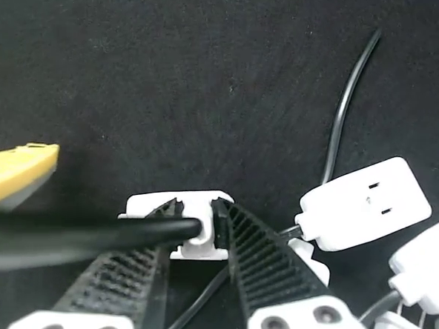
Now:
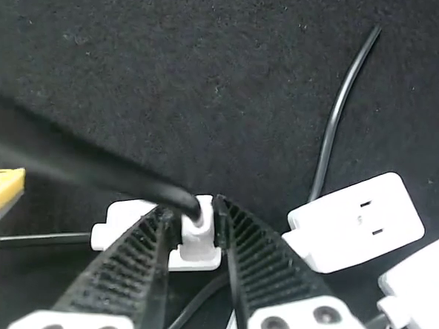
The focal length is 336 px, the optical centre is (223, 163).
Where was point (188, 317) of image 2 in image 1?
[206, 300]
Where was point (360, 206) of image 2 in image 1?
[369, 187]
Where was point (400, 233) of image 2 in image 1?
[407, 212]
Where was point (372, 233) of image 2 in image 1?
[381, 212]
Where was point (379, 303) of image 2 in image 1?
[390, 281]
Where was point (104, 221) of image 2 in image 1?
[125, 212]
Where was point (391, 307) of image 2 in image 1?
[403, 284]
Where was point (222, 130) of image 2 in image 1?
[237, 125]
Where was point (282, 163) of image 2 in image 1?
[293, 154]
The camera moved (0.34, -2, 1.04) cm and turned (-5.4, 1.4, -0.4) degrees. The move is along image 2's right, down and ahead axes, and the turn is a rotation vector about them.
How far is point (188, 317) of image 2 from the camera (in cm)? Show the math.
Match in image 1: (206, 300)
Lens distortion: small
Corrected for the turn = (206, 300) rotated by (5.4, -1.4, 0.4) degrees = (198, 264)
Disparity in y = 264 - 317 = -53 px
Pixels from centre = 264 - 163 = 101 px
Depth = (focal length * move down - pixels from centre * move ahead) / disparity = (336 * (-2) - 101 * 1.04) / (-53) = (-672 - 105.04) / (-53) = -777.04 / (-53) = 14.7 cm
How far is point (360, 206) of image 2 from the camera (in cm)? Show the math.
Match in image 1: (369, 187)
Lens distortion: small
Corrected for the turn = (369, 187) rotated by (5.4, -1.4, 0.4) degrees = (359, 156)
Disparity in y = 156 - 206 = -50 px
Pixels from centre = 156 - 163 = -7 px
Depth = (focal length * move down - pixels from centre * move ahead) / disparity = (336 * (-2) - (-7) * 1.04) / (-50) = (-672 - (-7.28)) / (-50) = -664.72 / (-50) = 13.3 cm
